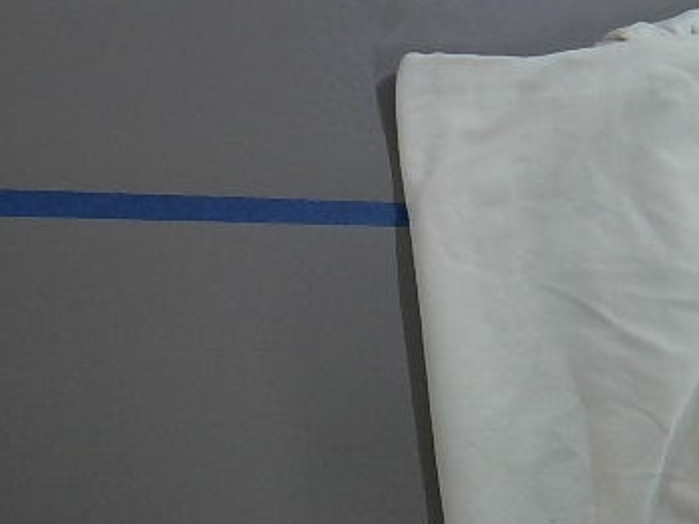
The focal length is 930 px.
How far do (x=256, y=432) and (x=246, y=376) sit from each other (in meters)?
0.021

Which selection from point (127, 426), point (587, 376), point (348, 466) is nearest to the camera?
point (127, 426)

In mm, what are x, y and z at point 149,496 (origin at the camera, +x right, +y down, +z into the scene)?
(-70, 82, 323)

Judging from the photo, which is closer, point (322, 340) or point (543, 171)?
point (322, 340)

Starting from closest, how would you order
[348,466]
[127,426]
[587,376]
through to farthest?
[127,426] < [348,466] < [587,376]

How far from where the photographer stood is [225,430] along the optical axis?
0.337 meters

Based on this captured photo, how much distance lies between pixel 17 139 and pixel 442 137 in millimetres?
168

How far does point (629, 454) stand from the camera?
1.277 feet

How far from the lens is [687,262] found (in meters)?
0.413

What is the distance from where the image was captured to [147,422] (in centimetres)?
32.8

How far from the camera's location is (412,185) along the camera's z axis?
0.380 m

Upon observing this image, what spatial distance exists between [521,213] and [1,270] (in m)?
0.206

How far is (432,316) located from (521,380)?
1.77 inches

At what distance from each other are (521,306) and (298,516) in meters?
0.125

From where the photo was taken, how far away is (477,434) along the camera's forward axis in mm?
369

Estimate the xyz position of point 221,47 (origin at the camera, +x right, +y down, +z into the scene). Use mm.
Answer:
(-50, -85, 368)

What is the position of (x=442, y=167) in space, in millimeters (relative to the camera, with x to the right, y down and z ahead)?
(38, -39, 385)

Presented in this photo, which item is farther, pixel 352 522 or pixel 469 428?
pixel 469 428

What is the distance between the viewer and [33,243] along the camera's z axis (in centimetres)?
32.8

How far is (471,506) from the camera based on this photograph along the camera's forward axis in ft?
1.187

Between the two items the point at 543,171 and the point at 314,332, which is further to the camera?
the point at 543,171

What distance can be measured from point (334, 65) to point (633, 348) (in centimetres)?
17.2

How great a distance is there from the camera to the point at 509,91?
40.4 centimetres
